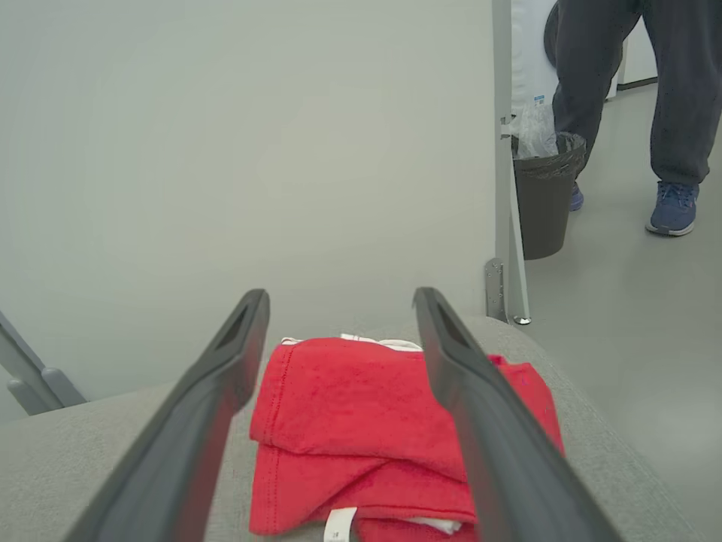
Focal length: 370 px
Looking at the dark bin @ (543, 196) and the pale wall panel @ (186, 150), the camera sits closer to the pale wall panel.
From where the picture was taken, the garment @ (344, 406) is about 255 mm away.
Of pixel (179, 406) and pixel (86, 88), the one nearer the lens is pixel (179, 406).
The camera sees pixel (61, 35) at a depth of 442 mm.
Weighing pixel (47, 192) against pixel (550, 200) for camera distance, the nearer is pixel (47, 192).
